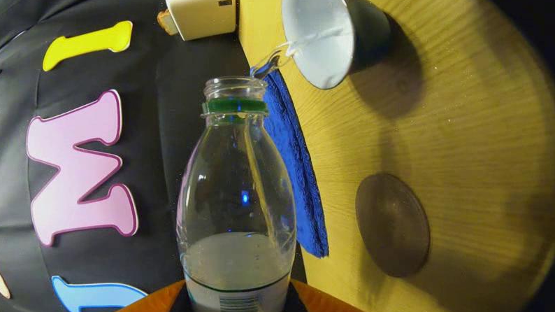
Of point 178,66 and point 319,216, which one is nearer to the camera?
point 319,216

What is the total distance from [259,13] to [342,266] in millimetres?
484

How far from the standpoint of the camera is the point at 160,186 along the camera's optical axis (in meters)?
0.403

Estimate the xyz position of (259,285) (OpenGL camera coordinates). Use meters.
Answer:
(-0.006, -0.066, -0.086)

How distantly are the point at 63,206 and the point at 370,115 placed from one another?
22.57 inches

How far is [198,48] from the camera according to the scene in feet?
1.656

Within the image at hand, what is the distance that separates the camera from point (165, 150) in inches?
16.64

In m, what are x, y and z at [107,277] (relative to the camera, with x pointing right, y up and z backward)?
(-0.349, -0.287, -0.310)

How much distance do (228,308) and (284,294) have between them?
3.3 cm

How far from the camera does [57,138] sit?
34.0cm

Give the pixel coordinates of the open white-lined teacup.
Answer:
(326, 31)

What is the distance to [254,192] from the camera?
90 mm

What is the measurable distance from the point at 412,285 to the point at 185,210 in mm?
192

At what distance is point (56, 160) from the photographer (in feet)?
1.086

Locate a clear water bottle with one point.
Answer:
(236, 204)

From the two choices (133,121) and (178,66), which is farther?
(178,66)

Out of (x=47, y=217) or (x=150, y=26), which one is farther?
(x=150, y=26)

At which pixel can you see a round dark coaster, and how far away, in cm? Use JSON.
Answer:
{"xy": [392, 214], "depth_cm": 15.8}

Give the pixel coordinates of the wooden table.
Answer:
[469, 133]

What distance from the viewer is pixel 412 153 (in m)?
0.129

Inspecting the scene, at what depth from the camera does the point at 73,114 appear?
1.193ft
